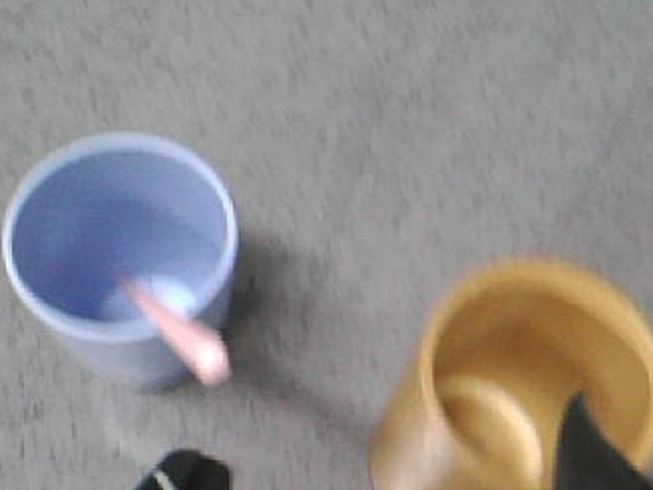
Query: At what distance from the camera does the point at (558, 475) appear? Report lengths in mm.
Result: 105 millimeters
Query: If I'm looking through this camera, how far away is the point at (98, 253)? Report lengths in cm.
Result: 40.9 centimeters
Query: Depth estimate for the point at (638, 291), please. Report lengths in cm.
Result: 46.7 centimeters
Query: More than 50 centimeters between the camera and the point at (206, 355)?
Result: No
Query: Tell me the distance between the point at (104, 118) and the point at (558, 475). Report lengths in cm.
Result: 41.2 centimeters
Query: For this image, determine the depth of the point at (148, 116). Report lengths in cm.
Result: 48.7 centimeters
